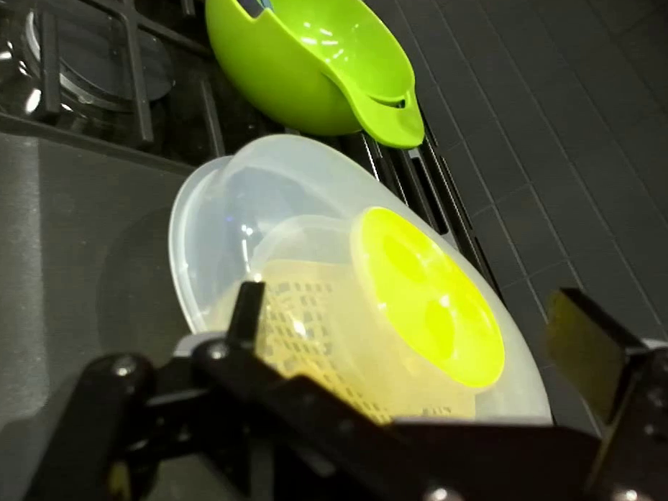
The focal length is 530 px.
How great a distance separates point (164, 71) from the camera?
0.409 metres

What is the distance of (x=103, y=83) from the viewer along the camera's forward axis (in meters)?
0.368

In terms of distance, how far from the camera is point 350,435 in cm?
8.4

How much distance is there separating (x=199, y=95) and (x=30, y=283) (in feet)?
0.719

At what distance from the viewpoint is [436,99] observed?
709mm

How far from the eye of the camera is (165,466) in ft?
0.849

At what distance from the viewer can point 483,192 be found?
64.2cm

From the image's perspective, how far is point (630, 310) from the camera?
1.716 feet

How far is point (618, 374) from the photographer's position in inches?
5.09

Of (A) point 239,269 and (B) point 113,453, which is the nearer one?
(B) point 113,453

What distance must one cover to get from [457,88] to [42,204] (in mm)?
553

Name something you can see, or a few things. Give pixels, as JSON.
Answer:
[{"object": "clear domed lid", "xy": [293, 177]}, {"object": "pale yellow perforated basket", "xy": [300, 328]}]

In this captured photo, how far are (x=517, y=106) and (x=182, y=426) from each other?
61.2 cm

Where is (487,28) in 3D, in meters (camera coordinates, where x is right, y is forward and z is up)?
(0.194, 0.674, 0.281)

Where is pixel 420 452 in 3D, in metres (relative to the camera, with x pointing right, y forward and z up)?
(0.013, 0.079, -0.030)

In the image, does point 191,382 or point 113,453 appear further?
point 191,382

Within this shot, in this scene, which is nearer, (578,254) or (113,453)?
(113,453)

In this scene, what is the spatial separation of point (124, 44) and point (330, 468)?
0.398 m
